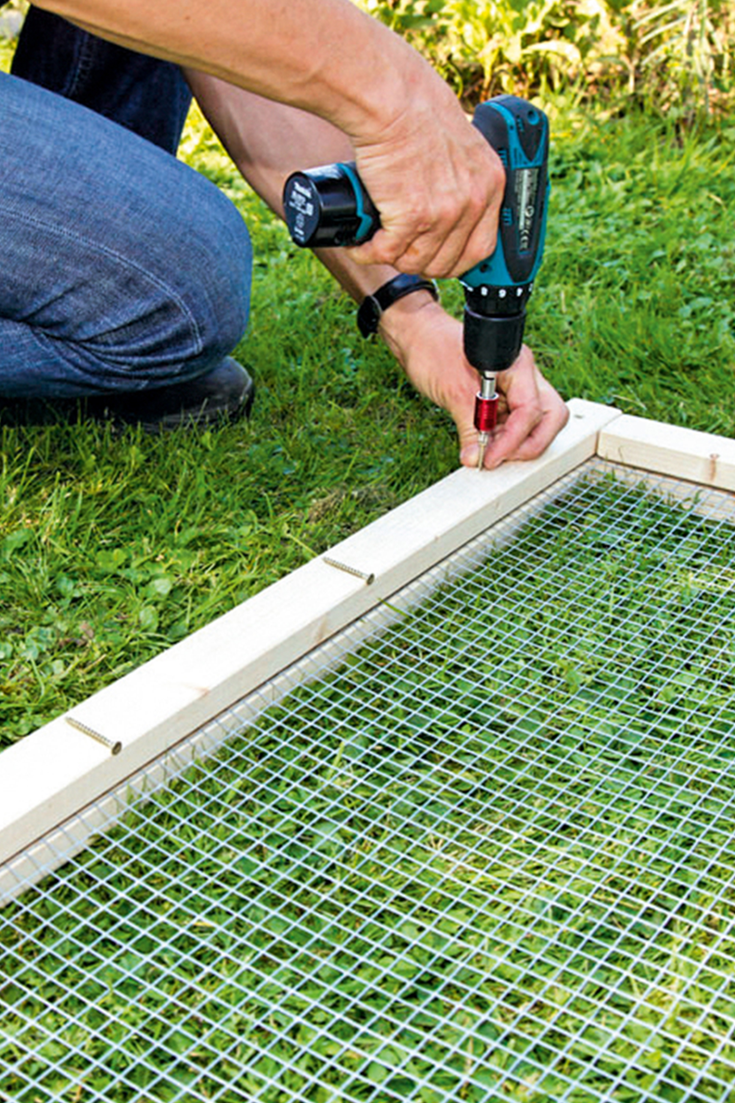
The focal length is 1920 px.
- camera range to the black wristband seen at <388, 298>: 1.58 m
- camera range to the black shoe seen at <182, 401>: 1.66 m
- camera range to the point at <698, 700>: 1.36 m
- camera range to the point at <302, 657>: 1.37 m
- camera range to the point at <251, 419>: 1.71 m
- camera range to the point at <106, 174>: 1.50 m
